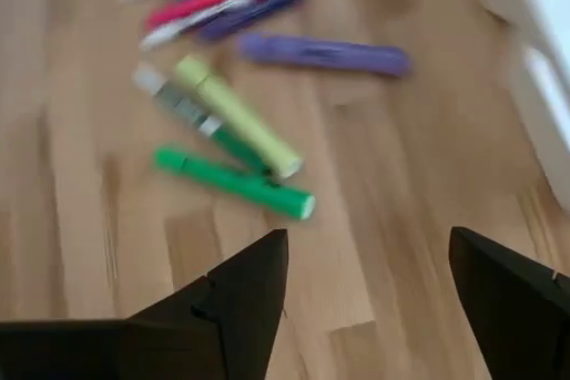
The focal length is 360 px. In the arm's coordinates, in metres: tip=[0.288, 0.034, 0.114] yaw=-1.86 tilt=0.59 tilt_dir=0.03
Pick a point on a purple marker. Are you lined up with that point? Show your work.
Purple marker: at (264, 48)
Spot straight below the gripper: (396, 248)
Offset right in the image ≈ -0.085 m
Offset up in the image ≈ 0.135 m
Image right, in the arm's axes = (cos(yaw), sin(yaw)) = (cos(-1.86), sin(-1.86)) = (-0.285, -0.958)
Image up, in the arm's axes = (-sin(yaw), cos(yaw)) = (0.958, -0.285)
Move = offset right × image right + offset up × image up = -0.085 × (-0.285, -0.958) + 0.135 × (0.958, -0.285) = (0.154, 0.043) m
Target = tip + move = (0.288, 0.034) + (0.154, 0.043) = (0.442, 0.077) m
Distance to move = √(0.154² + 0.043²) = 0.160 m
Lined up (within 0.02 m)? 0.160 ≥ 0.02, so no
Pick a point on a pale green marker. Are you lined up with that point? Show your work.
Pale green marker: at (193, 73)
Spot straight below the gripper: (396, 248)
Offset right in the image ≈ -0.140 m
Offset up in the image ≈ 0.123 m
Image right, in the arm's axes = (cos(yaw), sin(yaw)) = (cos(-1.86), sin(-1.86)) = (-0.285, -0.958)
Image up, in the arm's axes = (-sin(yaw), cos(yaw)) = (0.958, -0.285)
Move = offset right × image right + offset up × image up = -0.140 × (-0.285, -0.958) + 0.123 × (0.958, -0.285) = (0.158, 0.099) m
Target = tip + move = (0.288, 0.034) + (0.158, 0.099) = (0.446, 0.133) m
Distance to move = √(0.158² + 0.099²) = 0.186 m
Lined up (within 0.02 m)? 0.186 ≥ 0.02, so no
